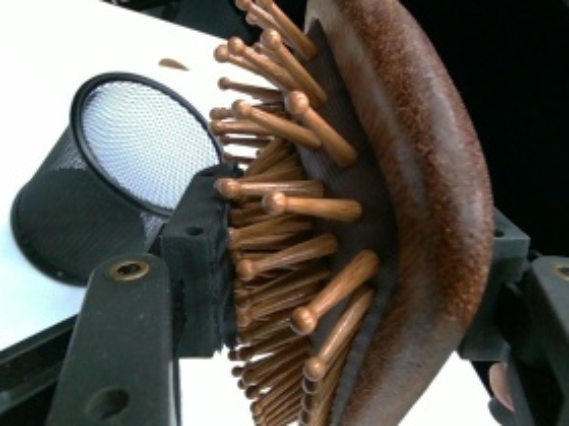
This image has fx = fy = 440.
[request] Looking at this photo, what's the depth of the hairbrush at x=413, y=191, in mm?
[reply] ~65 mm.
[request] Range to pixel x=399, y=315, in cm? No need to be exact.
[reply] ~7 cm.
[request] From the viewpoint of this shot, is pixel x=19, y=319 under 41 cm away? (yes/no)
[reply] Yes.
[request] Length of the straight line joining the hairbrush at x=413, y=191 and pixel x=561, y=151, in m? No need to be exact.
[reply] ~1.14 m.
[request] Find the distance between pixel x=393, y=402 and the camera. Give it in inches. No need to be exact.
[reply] ~3 in.
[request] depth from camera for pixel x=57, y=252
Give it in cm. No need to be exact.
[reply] ~25 cm.
